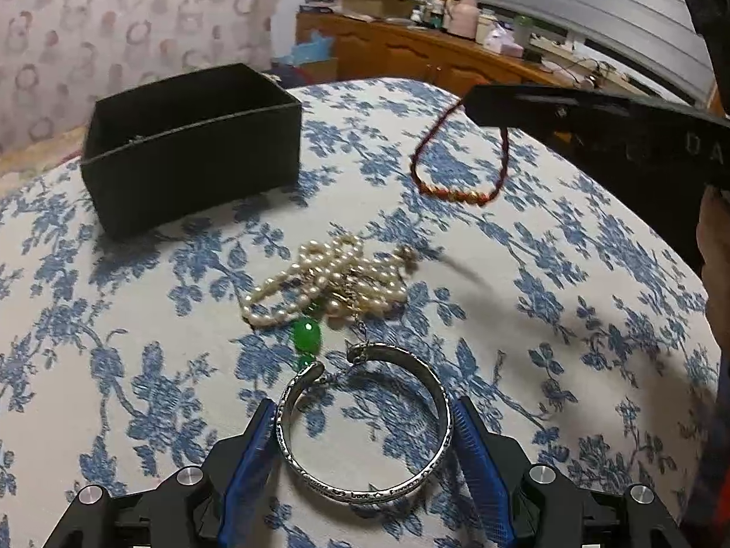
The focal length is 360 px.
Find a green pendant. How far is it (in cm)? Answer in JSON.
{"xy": [307, 334], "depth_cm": 14.8}
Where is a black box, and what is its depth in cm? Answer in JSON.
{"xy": [177, 146], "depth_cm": 15.4}
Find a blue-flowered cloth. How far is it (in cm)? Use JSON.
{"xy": [63, 358], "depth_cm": 12.6}
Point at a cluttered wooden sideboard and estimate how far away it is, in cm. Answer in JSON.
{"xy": [368, 48], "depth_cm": 142.4}
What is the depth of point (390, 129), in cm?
29.3
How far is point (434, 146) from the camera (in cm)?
28.3
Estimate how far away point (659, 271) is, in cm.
23.2
